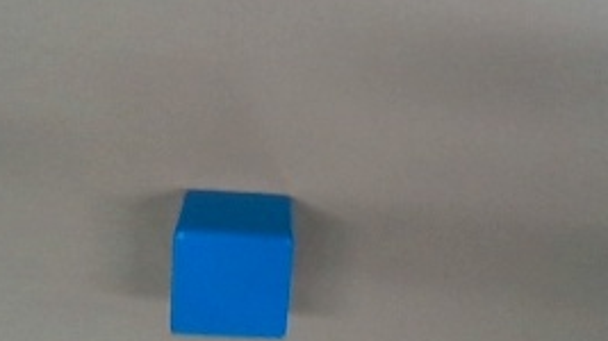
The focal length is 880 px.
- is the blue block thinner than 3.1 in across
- Yes
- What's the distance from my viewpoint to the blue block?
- 14.6 in
